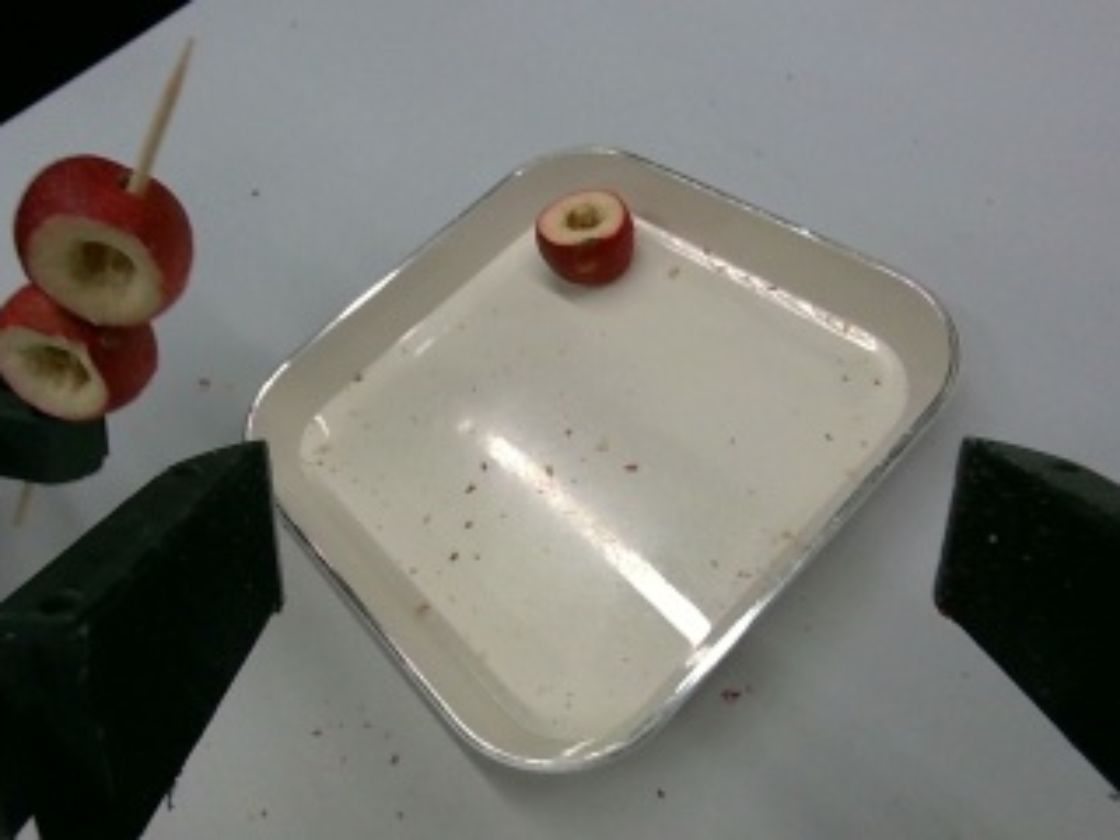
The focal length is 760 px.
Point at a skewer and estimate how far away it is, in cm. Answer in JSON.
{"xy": [138, 183], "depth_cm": 14.4}
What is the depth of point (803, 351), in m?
0.20
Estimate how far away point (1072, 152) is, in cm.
21.9
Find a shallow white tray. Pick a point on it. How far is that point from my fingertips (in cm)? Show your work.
Where the fingertips would meet: at (597, 463), depth ≈ 11.2 cm
Shallow white tray: at (579, 460), depth ≈ 20.2 cm
Forward = object depth - fingertip depth = 20.2 - 11.2 = 9.0 cm
Right of the fingertips ≈ 0.2 cm
Down from the fingertips ≈ 0.4 cm
Straight-line distance = √(forward² + right² + down²) = √(9.0² + 0.2² + 0.4²) = 9.0 cm
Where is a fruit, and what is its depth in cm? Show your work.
Location: (582, 229)
Edge pixels: (537, 238), (631, 238)
Apparent span = 631 - 537 = 94 px
Actual span ≈ 2.8 cm
Distance from the camera = focal length · actual span / apparent span = 760 · 2.8 / 94 = 22.6 cm
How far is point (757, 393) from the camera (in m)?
0.20
